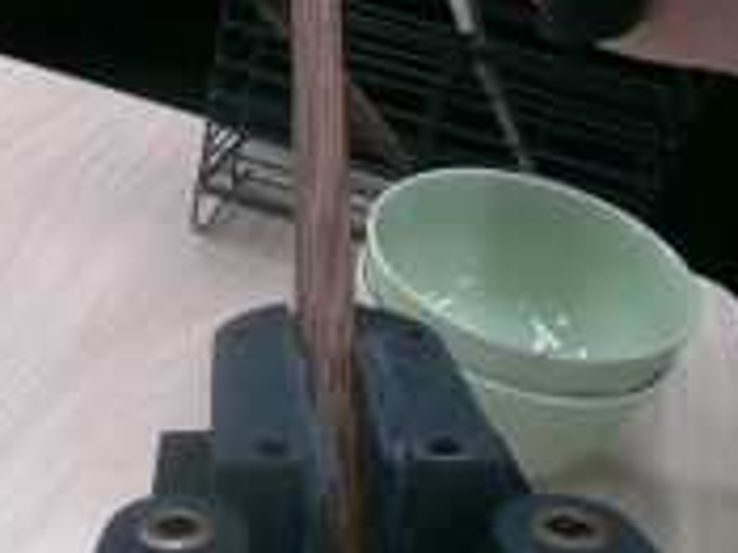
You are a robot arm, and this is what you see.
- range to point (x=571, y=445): 33cm
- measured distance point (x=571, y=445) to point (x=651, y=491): 8cm
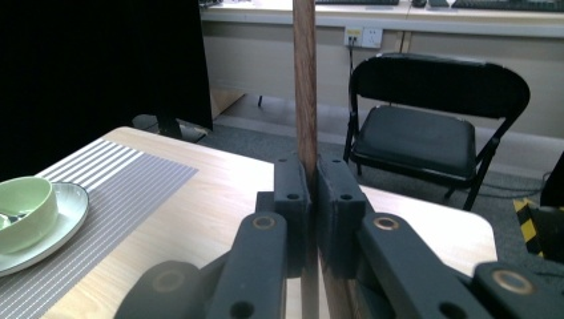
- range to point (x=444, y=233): 42cm
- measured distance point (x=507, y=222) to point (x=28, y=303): 156cm
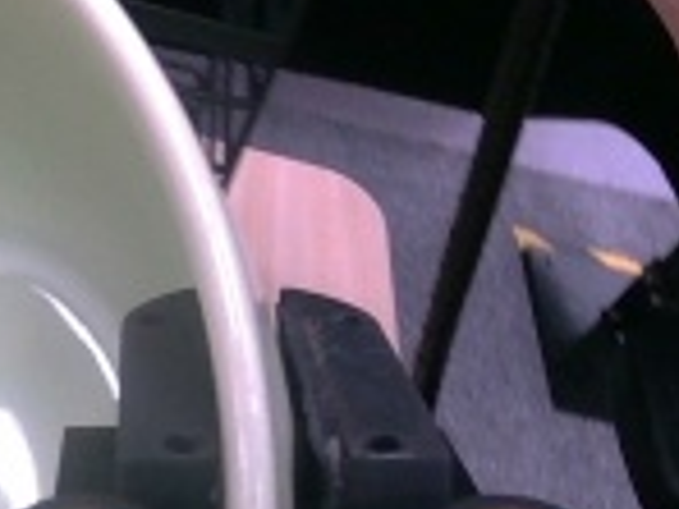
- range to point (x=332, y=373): 9cm
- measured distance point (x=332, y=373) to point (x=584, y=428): 129cm
